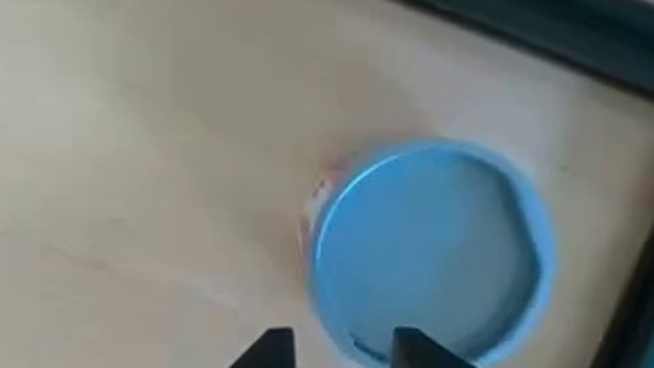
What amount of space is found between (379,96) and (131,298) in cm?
9.6

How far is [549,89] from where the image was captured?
0.688ft

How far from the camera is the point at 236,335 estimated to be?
0.201 meters

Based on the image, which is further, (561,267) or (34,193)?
(561,267)

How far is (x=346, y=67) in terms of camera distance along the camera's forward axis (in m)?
0.199

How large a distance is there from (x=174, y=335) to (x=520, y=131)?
0.402ft

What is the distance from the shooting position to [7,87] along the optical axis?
0.184 m

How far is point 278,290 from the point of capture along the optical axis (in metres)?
0.202

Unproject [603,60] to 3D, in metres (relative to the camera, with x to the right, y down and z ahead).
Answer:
(0.078, -0.035, 0.202)

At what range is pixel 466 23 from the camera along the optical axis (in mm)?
203

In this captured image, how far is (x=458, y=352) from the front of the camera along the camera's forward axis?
0.212 metres

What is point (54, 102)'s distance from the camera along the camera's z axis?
186mm

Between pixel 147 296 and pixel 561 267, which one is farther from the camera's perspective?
pixel 561 267

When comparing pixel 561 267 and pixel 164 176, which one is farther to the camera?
pixel 561 267

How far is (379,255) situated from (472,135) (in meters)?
0.046

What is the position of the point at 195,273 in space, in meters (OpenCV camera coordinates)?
(-0.040, 0.027, 0.198)

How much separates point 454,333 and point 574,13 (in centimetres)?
10.0

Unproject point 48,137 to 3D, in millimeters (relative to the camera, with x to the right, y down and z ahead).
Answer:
(-80, -13, 187)

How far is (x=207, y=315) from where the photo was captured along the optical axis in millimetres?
200

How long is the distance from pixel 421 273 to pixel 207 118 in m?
0.080
